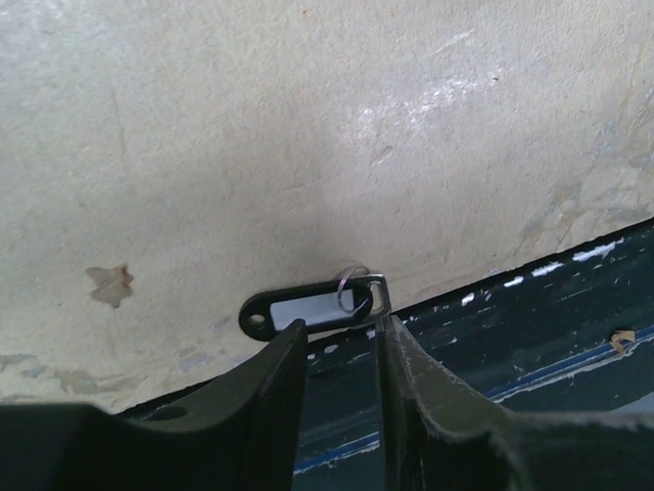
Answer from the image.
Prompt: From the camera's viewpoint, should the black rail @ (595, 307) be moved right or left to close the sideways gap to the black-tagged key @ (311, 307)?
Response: Left

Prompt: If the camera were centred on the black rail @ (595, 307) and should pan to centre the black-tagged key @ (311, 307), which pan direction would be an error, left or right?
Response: Right

